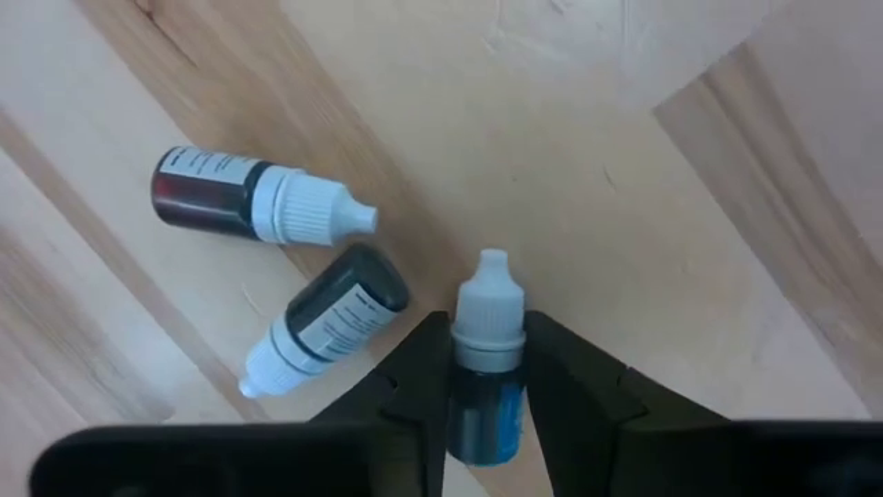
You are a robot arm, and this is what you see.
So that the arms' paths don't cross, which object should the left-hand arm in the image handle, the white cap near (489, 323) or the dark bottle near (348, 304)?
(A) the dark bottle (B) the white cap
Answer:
(A)
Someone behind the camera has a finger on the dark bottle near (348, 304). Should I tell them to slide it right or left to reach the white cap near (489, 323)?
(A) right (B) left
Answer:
(A)
